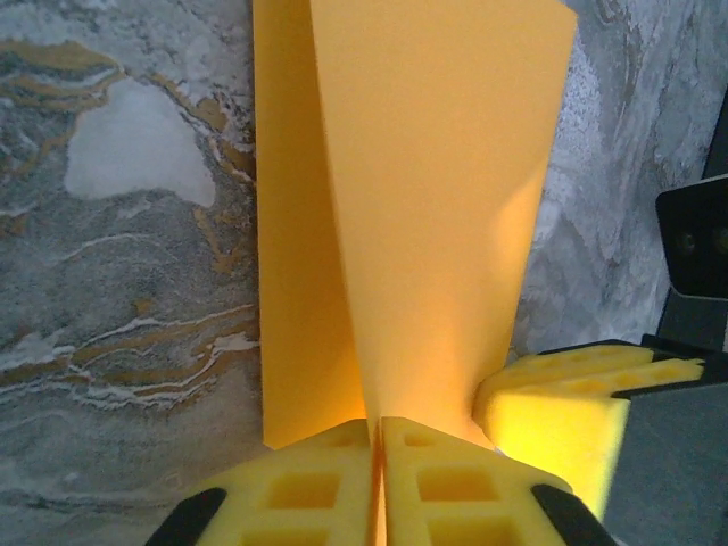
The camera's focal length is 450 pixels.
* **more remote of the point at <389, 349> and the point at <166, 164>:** the point at <389, 349>
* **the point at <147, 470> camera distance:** 7.7 centimeters
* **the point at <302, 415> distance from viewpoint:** 9.7 centimeters
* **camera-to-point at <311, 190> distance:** 8.7 centimeters
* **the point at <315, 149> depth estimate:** 8.6 centimeters
